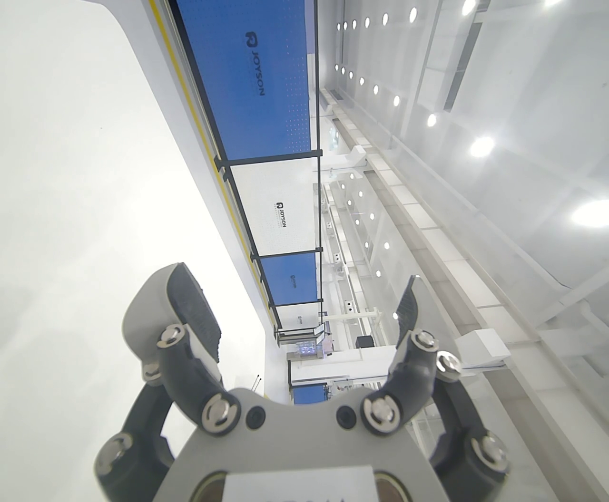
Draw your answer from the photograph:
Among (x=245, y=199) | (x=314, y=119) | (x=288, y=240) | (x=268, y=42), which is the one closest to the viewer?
(x=268, y=42)

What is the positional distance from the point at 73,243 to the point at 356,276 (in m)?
6.05

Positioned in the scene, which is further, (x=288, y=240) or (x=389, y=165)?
(x=389, y=165)

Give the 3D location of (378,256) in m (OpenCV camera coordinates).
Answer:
(2.059, -0.248, 5.751)

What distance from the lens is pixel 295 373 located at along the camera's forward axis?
4311mm

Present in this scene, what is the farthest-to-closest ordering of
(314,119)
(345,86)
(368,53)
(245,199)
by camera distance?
1. (345,86)
2. (368,53)
3. (245,199)
4. (314,119)

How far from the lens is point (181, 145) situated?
160.7 cm

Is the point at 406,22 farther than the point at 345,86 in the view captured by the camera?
No

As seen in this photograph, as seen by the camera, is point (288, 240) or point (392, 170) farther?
point (392, 170)

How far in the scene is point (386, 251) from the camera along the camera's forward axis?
5560mm

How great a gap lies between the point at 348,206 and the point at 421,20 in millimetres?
3882

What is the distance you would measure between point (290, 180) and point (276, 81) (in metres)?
0.84

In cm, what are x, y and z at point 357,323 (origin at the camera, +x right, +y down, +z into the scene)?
(137.1, 143.0, 529.7)

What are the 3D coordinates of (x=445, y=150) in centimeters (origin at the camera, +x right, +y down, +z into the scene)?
(248.7, -201.2, 369.2)

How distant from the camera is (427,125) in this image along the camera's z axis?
394.2 cm

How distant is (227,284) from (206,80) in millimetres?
2115

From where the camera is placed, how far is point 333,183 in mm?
6647

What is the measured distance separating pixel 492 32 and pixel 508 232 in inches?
101.11

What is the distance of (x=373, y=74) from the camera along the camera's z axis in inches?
201.98

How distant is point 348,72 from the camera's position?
20.225 ft

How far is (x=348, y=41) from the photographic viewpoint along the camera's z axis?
5.72m

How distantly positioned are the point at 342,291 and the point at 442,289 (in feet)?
7.55

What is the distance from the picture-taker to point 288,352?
455.2 cm
